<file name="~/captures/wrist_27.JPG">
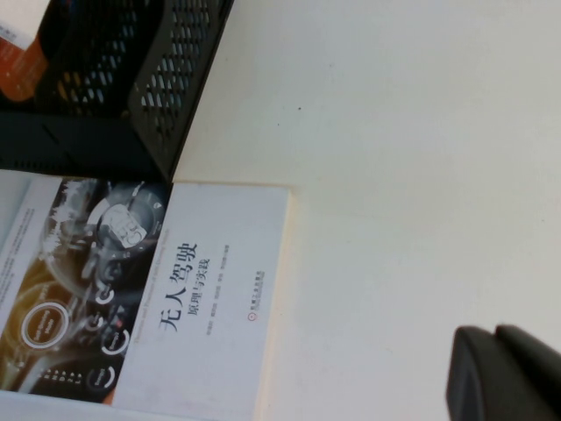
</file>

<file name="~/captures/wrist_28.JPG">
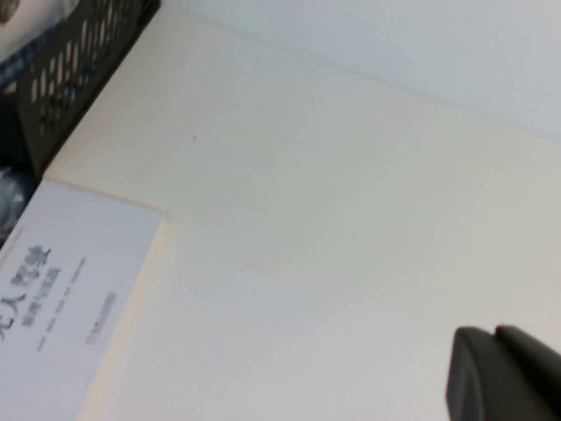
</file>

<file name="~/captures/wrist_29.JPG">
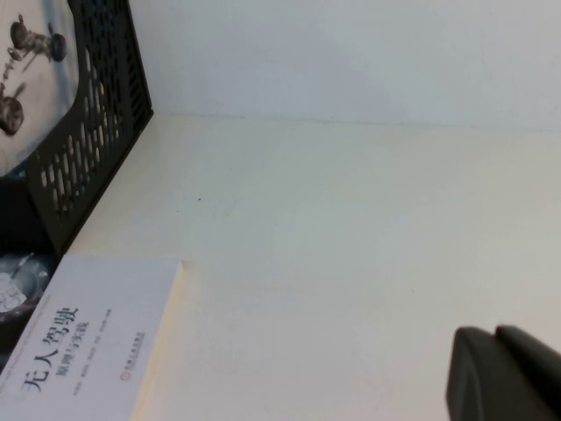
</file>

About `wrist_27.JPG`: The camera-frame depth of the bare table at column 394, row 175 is 44.7 cm.
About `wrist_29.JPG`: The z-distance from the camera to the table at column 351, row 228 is 49.7 cm.
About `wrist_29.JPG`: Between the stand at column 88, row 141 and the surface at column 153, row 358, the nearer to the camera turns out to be the surface at column 153, row 358.
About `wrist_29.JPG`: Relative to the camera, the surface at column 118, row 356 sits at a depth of 38.8 cm.
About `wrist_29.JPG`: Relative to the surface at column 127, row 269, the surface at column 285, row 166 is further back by 12.0 cm.
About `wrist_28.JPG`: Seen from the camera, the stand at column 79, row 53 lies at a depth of 45.2 cm.
